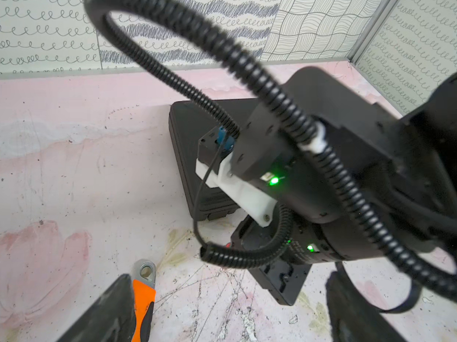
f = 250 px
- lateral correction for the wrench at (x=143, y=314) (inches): 3.8 to the left
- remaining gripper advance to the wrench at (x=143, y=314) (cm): 10.5
